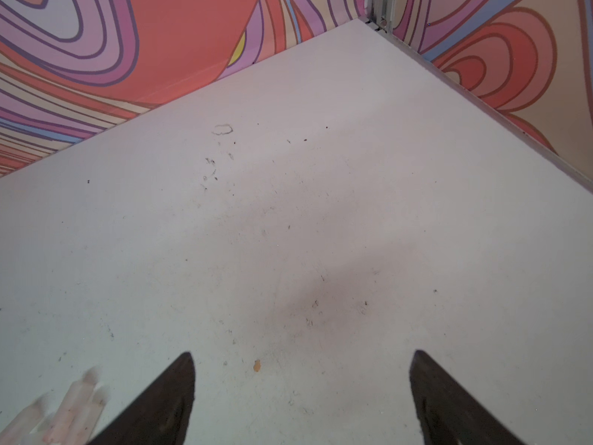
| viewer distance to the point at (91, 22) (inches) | 12.9 |
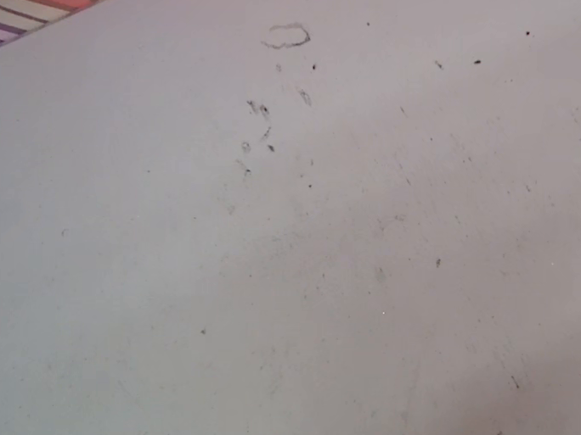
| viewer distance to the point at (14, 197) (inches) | 14.3 |
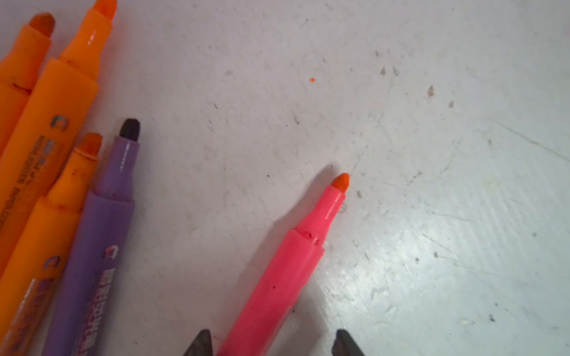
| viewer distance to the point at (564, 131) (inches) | 4.6 |
